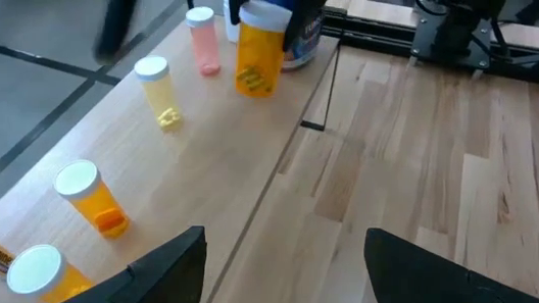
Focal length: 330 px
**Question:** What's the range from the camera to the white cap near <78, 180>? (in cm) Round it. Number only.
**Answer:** 20

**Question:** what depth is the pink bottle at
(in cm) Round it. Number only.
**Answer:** 31

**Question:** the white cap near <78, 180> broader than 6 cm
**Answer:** no

